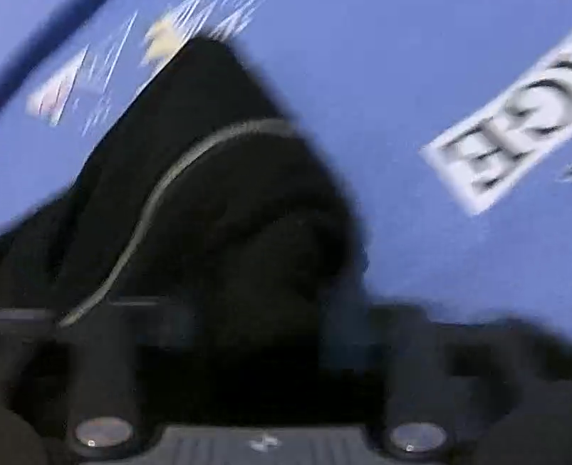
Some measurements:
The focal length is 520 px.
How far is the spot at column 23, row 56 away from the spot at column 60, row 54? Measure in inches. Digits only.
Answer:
3.2
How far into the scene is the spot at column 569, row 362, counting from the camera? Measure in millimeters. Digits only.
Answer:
75
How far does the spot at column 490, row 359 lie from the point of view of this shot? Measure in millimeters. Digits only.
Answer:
79
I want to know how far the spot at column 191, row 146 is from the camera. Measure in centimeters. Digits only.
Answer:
15.8
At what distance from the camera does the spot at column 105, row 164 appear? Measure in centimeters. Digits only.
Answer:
17.3
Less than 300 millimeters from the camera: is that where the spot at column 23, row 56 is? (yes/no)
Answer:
No
